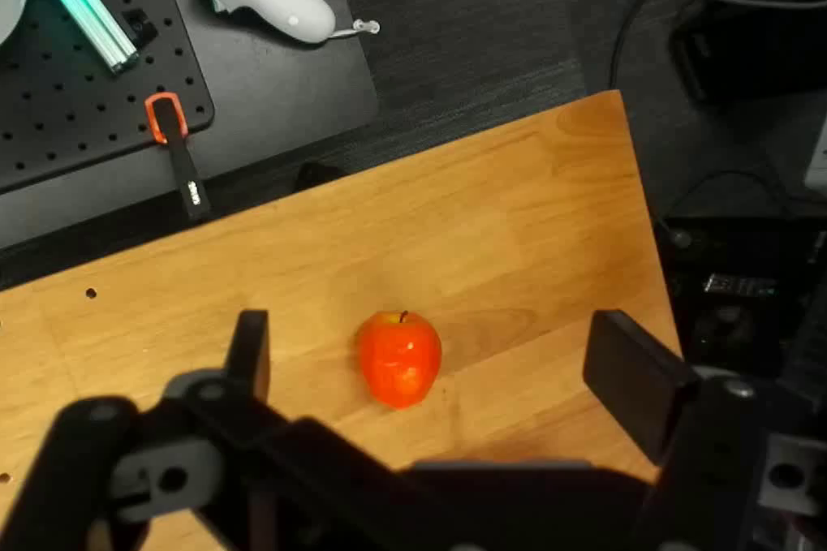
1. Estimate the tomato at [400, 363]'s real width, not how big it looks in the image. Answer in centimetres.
That'd be about 7.6 cm.
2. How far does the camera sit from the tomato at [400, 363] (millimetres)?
Maybe 511 mm.
